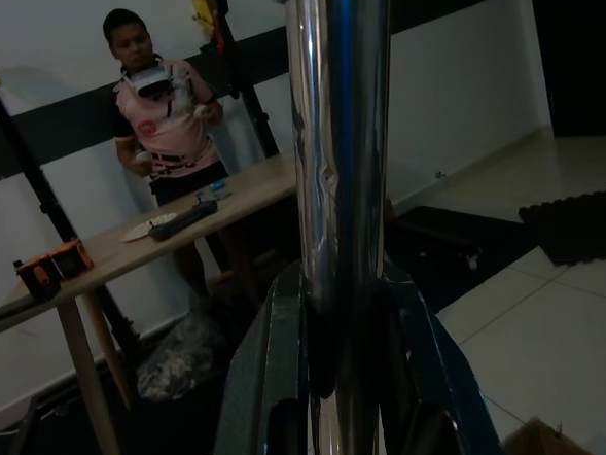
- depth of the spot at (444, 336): 0.075m.
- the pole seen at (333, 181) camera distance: 0.074m.
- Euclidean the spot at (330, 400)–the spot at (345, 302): 0.021m.
